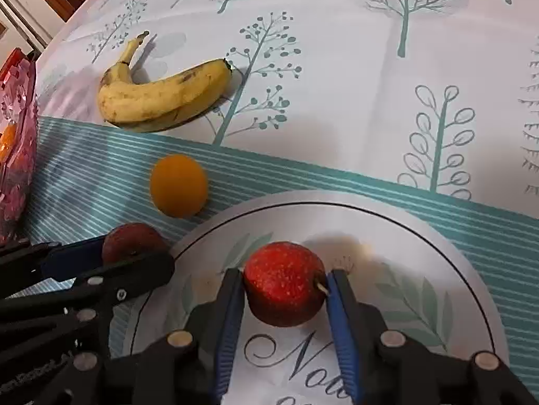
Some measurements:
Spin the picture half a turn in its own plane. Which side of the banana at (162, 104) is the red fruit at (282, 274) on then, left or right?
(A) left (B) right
(A) left
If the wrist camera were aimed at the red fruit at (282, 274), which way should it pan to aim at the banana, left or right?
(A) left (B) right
(A) left
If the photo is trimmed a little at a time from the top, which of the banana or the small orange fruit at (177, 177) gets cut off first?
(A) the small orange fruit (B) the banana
(B) the banana
